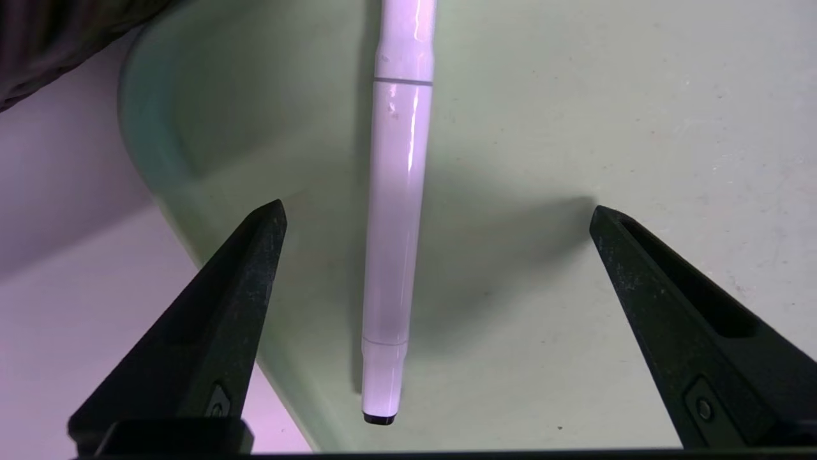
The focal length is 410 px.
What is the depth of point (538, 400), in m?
0.153
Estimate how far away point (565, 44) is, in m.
0.115
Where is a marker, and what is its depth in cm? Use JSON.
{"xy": [393, 223], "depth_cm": 12.2}
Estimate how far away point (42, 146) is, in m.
0.137
